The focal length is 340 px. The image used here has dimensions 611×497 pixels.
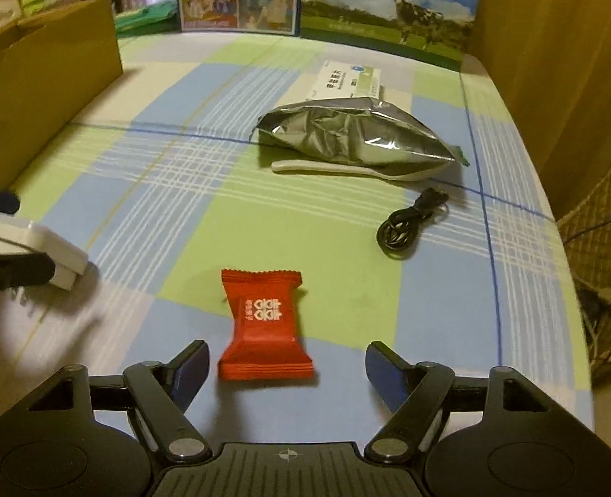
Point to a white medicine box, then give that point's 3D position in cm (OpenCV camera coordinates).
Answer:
[346, 83], at (4.7, -18.2, 35.2)

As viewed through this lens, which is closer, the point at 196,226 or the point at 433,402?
the point at 433,402

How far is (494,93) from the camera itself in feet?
1.486

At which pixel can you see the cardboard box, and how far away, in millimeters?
(25, 83), 241 millimeters

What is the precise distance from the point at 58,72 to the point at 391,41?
48.2cm

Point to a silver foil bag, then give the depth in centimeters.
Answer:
[353, 133], 27.3 centimeters

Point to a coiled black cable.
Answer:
(408, 226)

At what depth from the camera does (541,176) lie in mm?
732

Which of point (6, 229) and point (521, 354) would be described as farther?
point (521, 354)

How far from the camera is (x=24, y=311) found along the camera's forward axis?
0.184 metres

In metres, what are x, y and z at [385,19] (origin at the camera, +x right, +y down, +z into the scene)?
(0.130, -0.362, 0.452)

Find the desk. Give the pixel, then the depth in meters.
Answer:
(177,203), 0.258 meters

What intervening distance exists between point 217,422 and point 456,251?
204 millimetres

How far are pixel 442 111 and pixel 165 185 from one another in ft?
1.086

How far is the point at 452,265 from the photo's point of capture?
0.239 metres

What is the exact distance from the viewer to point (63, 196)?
257 mm

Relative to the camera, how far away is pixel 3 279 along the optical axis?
122 millimetres

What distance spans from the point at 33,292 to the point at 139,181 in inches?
5.17

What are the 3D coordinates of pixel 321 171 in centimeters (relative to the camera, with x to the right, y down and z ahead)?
(1.4, -6.6, 29.2)

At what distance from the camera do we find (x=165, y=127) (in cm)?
32.6

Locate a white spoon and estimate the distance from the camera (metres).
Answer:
(334, 169), 0.290 metres

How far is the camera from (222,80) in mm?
395

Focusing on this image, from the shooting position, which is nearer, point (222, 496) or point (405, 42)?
point (222, 496)
